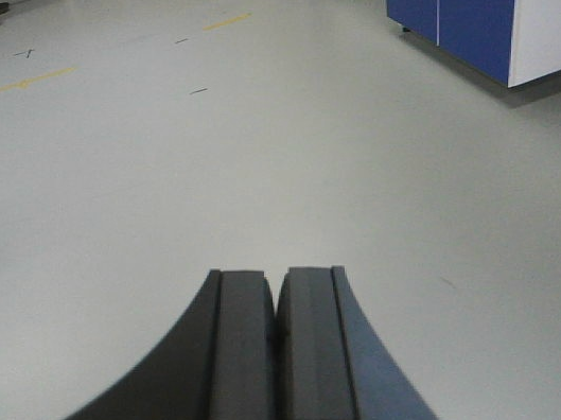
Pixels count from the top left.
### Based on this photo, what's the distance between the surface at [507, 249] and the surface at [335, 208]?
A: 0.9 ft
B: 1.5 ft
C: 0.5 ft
B

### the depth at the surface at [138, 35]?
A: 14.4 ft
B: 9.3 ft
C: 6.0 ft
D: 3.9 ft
B

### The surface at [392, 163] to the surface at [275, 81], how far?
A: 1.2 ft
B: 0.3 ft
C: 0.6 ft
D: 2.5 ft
D

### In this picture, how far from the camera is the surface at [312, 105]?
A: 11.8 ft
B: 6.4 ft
B

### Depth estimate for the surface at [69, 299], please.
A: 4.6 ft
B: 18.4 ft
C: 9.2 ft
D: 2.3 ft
A

